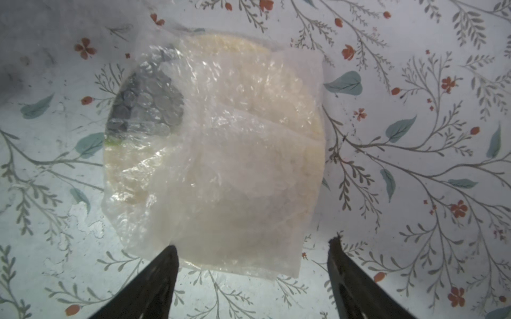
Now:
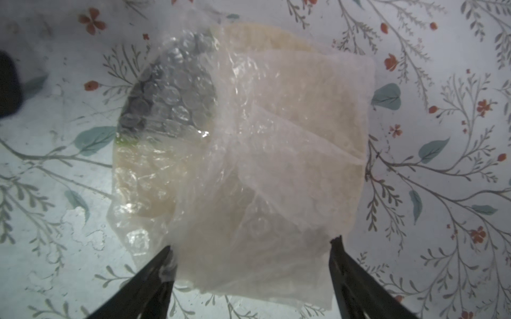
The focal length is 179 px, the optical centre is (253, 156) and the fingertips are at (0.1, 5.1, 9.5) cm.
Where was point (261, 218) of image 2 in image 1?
[229, 198]
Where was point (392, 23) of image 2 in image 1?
[346, 17]
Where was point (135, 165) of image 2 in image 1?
[121, 161]
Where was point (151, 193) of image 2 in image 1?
[135, 183]
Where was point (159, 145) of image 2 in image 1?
[139, 142]
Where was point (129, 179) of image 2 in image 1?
[116, 172]
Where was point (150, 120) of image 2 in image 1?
[130, 122]
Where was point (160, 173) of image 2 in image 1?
[141, 165]
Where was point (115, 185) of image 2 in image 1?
[106, 178]
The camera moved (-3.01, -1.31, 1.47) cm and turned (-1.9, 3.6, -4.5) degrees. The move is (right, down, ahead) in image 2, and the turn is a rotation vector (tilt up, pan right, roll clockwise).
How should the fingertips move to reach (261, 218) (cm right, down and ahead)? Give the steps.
In image 1: (229, 198)
Lens distortion: small
With the camera's turn undone = (229, 198) rotated by (1.9, -3.6, 4.5) degrees = (215, 190)
Disparity in x = 215 - 261 = -46 px
Pixels from centre = 215 - 253 = -38 px
Depth = (focal length * move right - pixels from centre * move ahead) / disparity = (179 * (-3.01) - (-38) * 1.47) / (-46) = (-538.79 - (-55.86)) / (-46) = -482.93 / (-46) = 10.5 cm
Right of the camera ≈ 0.5 cm
Down from the camera ≈ 3.4 cm
Offset = (right, down, depth) - fingertips = (0.5, 3.4, 10.5) - (0.1, 5.1, 9.5) = (0.4, -1.7, 1.0) cm
If I closed now, would that point be between the fingertips? no
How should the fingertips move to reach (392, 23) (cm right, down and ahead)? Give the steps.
In image 1: (346, 17)
Lens distortion: small
With the camera's turn undone = (346, 17) rotated by (1.9, -3.6, 4.5) degrees = (345, 19)
Disparity in x = 345 - 392 = -47 px
Pixels from centre = 345 - 253 = 92 px
Depth = (focal length * move right - pixels from centre * move ahead) / disparity = (179 * (-3.01) - 92 * 1.47) / (-47) = (-538.79 - 135.24) / (-47) = -674.03 / (-47) = 14.3 cm
Right of the camera ≈ 11.2 cm
Down from the camera ≈ -9.9 cm
Offset = (right, down, depth) - fingertips = (11.2, -9.9, 14.3) - (0.1, 5.1, 9.5) = (11.1, -15.0, 4.8) cm
If I closed now, would that point be between the fingertips? no
